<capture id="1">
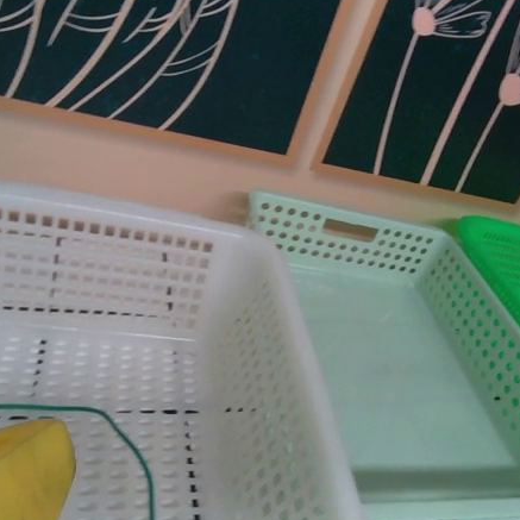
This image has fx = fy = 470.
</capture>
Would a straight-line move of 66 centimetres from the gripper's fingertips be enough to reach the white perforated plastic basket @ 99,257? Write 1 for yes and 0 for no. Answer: 1
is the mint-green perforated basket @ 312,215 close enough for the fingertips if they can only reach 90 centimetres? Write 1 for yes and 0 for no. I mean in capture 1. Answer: 1
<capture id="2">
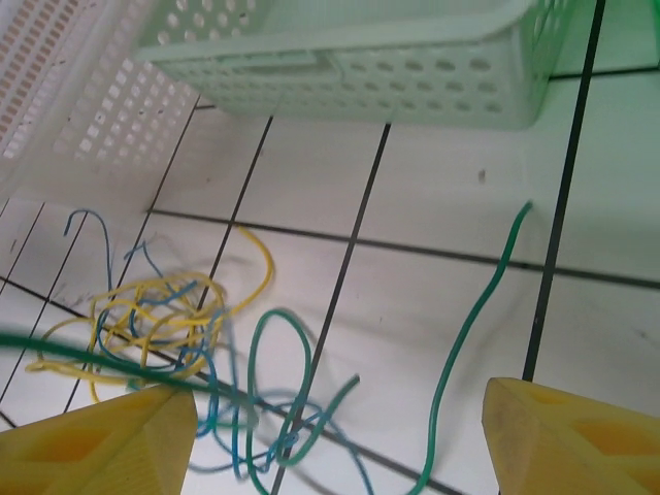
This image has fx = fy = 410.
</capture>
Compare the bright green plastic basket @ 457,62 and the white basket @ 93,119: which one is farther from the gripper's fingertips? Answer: white basket
